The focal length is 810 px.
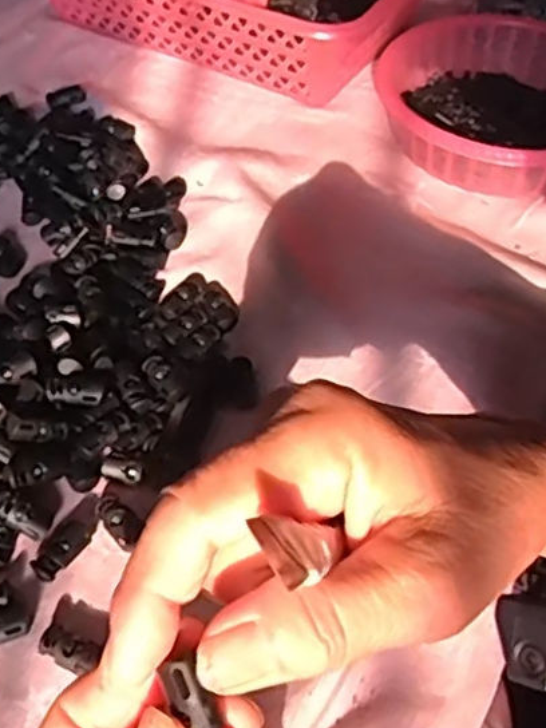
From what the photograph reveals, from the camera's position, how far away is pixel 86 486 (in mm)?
376

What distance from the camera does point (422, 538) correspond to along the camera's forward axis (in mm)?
206

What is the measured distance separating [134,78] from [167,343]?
271 mm

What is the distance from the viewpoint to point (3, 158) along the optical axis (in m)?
0.53

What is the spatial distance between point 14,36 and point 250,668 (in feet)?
1.89

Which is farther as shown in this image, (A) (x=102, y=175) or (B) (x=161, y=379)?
(A) (x=102, y=175)

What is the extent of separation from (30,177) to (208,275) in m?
0.14

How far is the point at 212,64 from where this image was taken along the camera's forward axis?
1.936ft

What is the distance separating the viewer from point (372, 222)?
498 millimetres

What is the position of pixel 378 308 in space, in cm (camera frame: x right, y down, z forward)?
(5.9, -3.2, 45.6)

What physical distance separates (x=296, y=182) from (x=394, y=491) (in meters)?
0.34

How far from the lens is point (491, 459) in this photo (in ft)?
0.74

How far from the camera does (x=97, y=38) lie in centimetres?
62.3

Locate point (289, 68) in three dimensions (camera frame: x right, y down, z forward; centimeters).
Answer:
(1.1, -20.5, 55.3)

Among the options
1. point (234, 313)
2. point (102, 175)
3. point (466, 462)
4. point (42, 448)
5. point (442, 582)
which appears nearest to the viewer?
point (442, 582)

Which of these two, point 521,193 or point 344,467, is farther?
point 521,193

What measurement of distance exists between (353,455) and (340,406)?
1.3cm

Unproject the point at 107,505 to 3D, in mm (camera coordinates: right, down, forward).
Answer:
(-75, 64, 367)

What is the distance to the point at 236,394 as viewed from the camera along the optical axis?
1.355 feet

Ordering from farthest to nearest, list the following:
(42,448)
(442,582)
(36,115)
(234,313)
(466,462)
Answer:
(36,115), (234,313), (42,448), (466,462), (442,582)

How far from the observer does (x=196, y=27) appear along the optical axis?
0.56 m

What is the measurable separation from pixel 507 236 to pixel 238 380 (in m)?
0.20
